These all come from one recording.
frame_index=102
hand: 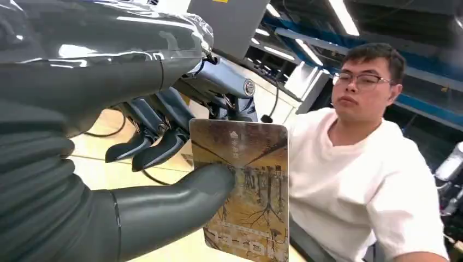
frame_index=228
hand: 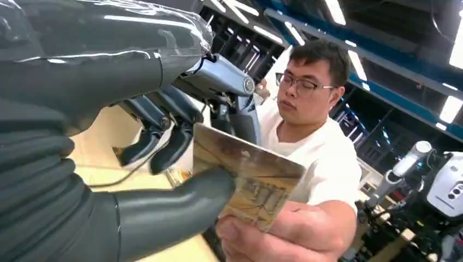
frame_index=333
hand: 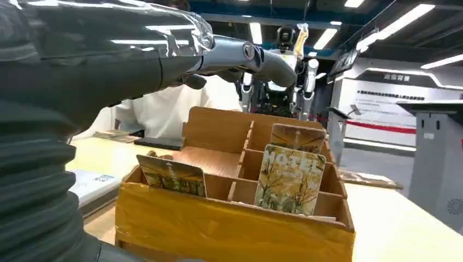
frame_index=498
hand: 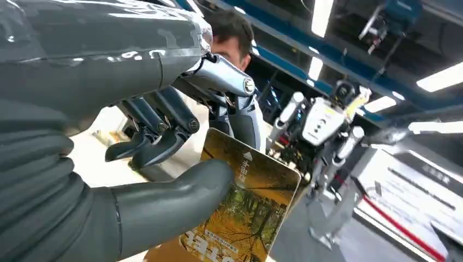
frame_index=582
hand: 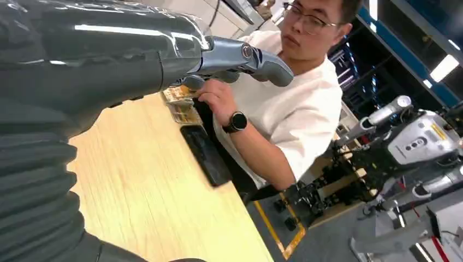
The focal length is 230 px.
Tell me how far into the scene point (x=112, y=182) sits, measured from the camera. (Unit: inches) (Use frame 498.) 18.5 inches
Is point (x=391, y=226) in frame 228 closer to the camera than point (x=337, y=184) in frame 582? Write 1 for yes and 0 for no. 1
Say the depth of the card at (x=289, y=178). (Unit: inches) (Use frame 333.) 8.2 inches
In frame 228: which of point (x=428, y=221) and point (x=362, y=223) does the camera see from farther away point (x=362, y=223)
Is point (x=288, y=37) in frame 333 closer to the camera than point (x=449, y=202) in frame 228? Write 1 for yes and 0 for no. 0
